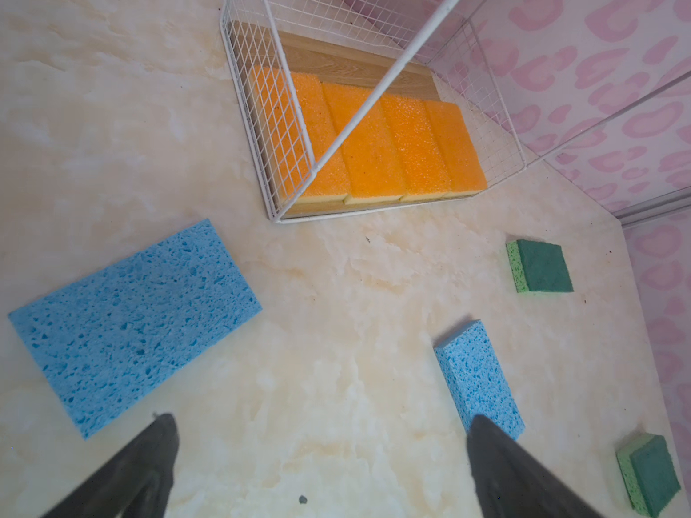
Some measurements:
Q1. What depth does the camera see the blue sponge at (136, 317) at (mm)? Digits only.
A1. 174

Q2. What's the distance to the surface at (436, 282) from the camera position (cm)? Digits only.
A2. 35

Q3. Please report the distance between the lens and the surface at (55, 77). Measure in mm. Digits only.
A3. 196

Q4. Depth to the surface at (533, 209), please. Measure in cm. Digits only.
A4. 53

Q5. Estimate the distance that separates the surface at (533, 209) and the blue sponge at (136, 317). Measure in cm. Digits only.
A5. 58

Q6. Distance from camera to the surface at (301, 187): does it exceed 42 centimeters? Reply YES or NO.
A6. NO.

